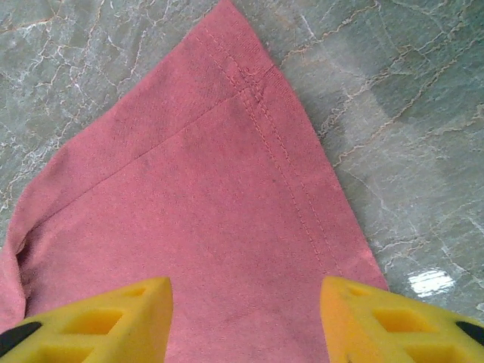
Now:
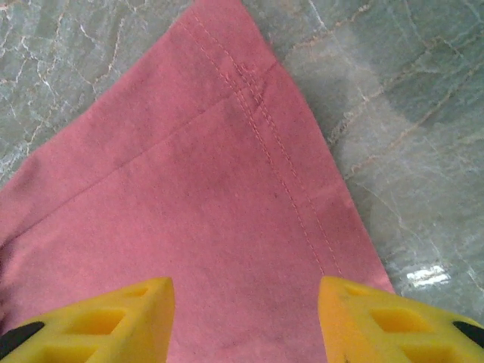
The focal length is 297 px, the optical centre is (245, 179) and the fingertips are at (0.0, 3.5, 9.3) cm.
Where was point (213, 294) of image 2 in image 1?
[218, 271]
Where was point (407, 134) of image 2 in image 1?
[385, 127]
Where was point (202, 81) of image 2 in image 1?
[211, 82]
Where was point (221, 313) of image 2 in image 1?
[225, 288]
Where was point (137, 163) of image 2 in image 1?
[153, 154]
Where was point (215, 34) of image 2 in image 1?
[222, 43]
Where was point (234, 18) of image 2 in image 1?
[238, 29]
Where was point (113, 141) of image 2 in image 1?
[133, 134]
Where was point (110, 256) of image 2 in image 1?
[127, 237]
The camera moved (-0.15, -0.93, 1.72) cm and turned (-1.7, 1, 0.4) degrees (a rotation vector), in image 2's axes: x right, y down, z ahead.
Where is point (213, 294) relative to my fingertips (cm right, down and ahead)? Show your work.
Same point in image 1: (218, 271)
Lens distortion: small
With the camera's turn undone = (218, 271) rotated by (1.7, -1, -0.4) degrees = (214, 262)
Disparity in y = 262 − 294 = -32 px
Pixels from centre = 262 − 179 = 83 px
Depth = (focal length × move down − pixels from centre × move ahead) / disparity = (297 × (-0.93) − 83 × 1.72) / (-32) = (-276.21 − 142.76) / (-32) = -418.97 / (-32) = 13.1 cm
Right of the camera = (x − centre x) × depth / focal length = (213 − 245) × 13.1 / 297 = -1.4 cm
Down from the camera = (y − centre y) × depth / focal length = (294 − 179) × 13.1 / 297 = 5.1 cm
From the fingertips = (right, down, depth) − fingertips = (-1.4, 5.1, 13.1) − (0.0, 3.5, 9.3) = (-1.4, 1.6, 3.8) cm
Would the fingertips close on that exact spot? no
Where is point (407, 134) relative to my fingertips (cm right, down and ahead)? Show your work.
Same point in image 1: (385, 127)
Lens distortion: small
With the camera's turn undone = (385, 127) rotated by (1.7, -1, -0.4) degrees = (379, 117)
Disparity in x = 379 − 407 = -28 px
Pixels from centre = 379 − 245 = 134 px
Depth = (focal length × move right − pixels from centre × move ahead) / disparity = (297 × (-0.15) − 134 × 1.72) / (-28) = (-44.55 − 230.48) / (-28) = -275.03 / (-28) = 9.8 cm
Right of the camera = (x − centre x) × depth / focal length = (407 − 245) × 9.8 / 297 = 5.3 cm
Down from the camera = (y − centre y) × depth / focal length = (134 − 179) × 9.8 / 297 = -1.5 cm
From the fingertips = (right, down, depth) − fingertips = (5.3, -1.5, 9.8) − (0.0, 3.5, 9.3) = (5.3, -5.0, 0.5) cm
Would the fingertips close on that exact spot? no
